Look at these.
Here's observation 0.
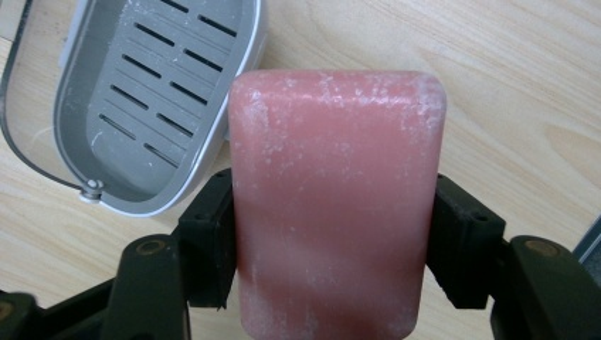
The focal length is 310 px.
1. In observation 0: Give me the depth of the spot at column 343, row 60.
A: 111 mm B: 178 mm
B
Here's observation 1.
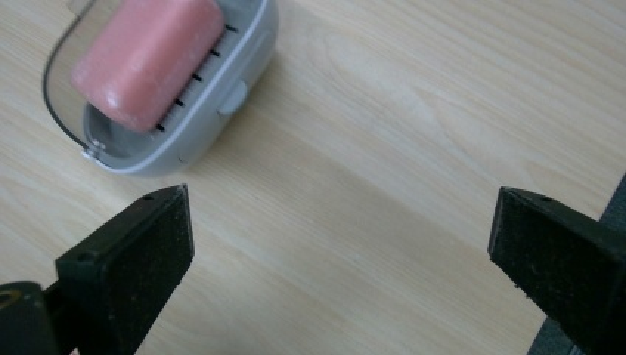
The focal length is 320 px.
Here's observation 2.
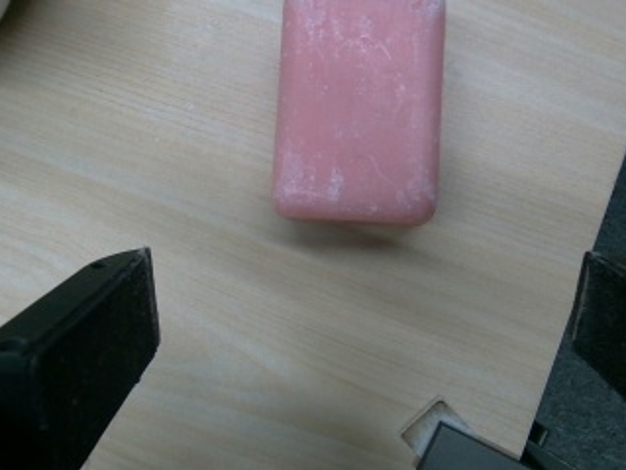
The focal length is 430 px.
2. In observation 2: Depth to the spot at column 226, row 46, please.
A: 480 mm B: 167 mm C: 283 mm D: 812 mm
B
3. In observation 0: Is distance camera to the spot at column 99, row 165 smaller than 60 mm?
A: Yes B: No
B
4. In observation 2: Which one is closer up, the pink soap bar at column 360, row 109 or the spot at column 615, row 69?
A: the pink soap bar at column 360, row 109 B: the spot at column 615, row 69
A
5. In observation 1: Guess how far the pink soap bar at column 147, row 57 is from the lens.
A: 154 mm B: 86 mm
A
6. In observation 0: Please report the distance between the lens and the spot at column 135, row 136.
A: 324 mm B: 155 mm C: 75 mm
B
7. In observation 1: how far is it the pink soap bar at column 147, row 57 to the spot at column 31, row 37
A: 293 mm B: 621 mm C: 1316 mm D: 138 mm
D
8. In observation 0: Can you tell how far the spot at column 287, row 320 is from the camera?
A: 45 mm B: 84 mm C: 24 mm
B
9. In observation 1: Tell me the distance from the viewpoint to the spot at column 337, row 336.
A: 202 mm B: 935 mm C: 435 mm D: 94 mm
A
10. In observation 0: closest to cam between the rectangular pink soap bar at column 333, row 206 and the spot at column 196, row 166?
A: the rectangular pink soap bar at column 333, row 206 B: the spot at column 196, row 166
A
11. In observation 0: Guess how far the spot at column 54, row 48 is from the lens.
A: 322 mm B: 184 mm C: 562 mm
B
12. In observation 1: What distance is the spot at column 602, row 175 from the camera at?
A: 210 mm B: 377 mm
A
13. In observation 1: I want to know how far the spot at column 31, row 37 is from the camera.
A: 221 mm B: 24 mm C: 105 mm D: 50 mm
A
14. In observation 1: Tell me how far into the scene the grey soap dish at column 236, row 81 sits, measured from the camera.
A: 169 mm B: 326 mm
A
